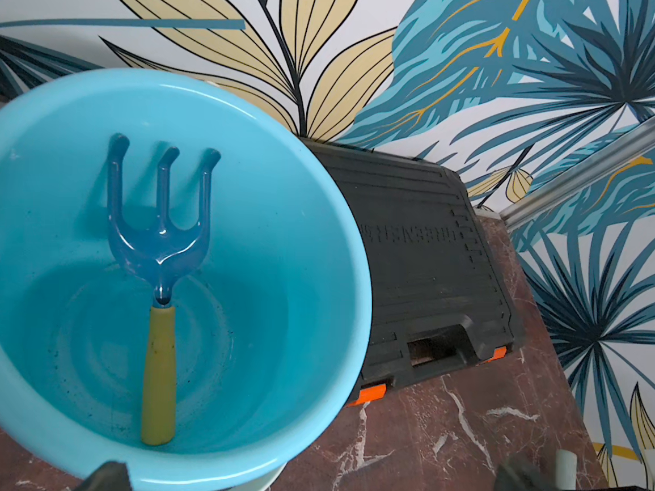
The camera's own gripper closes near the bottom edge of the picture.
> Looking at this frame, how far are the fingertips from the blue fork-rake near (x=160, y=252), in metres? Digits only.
0.212
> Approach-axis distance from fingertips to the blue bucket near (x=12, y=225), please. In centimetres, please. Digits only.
12.2
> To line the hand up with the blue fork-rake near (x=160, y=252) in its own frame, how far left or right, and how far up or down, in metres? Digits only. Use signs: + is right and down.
-0.107, 0.030
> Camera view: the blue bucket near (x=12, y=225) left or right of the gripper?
left
